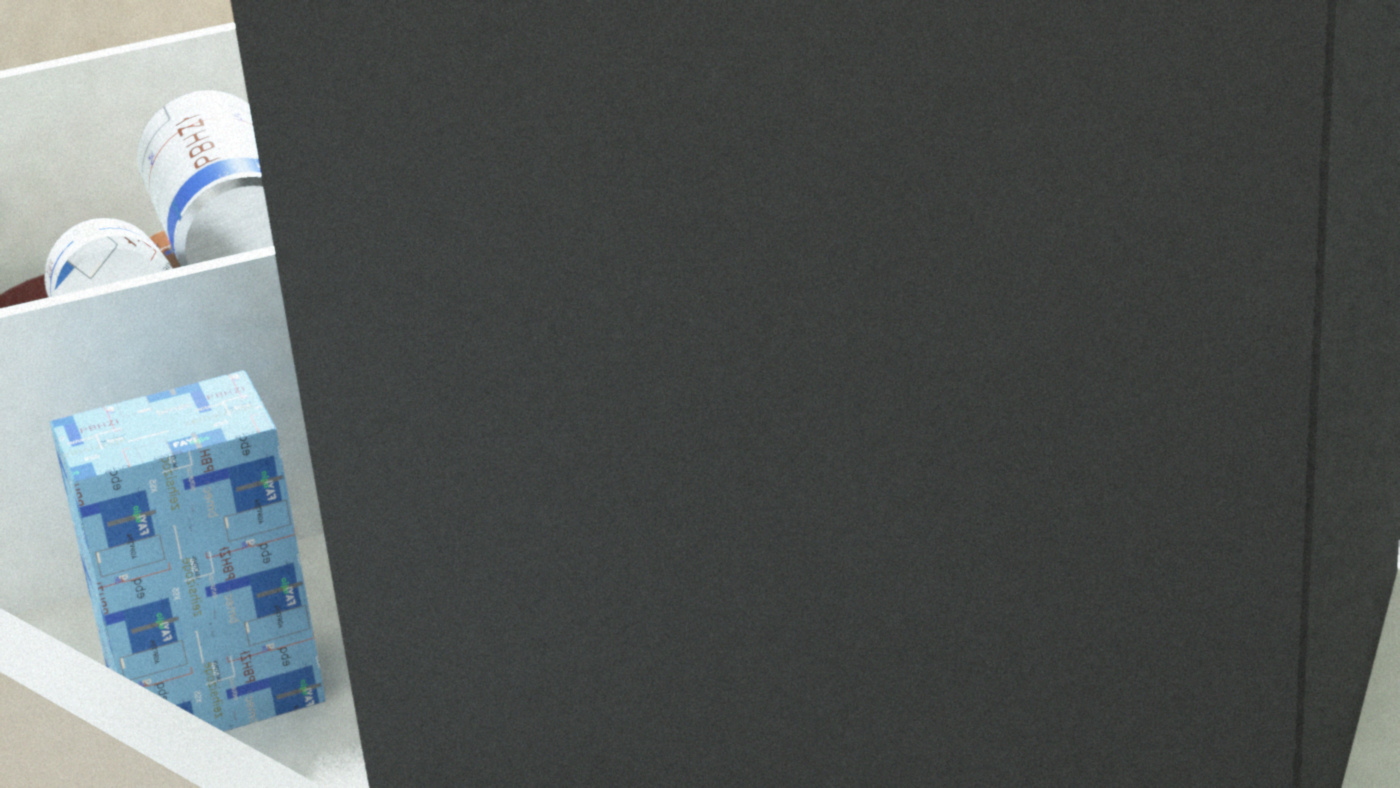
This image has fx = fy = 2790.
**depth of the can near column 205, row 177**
~146.6 cm

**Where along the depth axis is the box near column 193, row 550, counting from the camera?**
~129.4 cm

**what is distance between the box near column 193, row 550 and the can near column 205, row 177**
~25.4 cm

